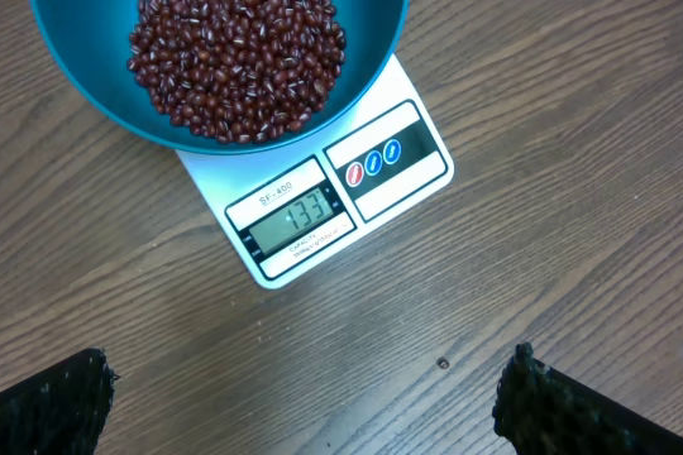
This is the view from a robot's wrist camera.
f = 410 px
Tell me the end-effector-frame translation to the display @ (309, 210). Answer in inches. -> Left: 0.1 in, down: 1.3 in, forward: 6.8 in
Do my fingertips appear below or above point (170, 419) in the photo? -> Above
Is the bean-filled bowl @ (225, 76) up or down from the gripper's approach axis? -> Up
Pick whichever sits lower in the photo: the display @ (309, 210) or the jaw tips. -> The jaw tips
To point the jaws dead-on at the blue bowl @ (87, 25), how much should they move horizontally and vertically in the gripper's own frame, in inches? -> Left: 4.5 in, up: 2.9 in
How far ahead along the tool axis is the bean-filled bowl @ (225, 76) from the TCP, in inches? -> 6.4 in
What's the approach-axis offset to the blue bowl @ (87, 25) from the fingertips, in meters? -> 0.159 m
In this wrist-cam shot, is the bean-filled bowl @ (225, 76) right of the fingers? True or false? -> False
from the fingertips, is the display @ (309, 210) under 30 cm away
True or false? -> True
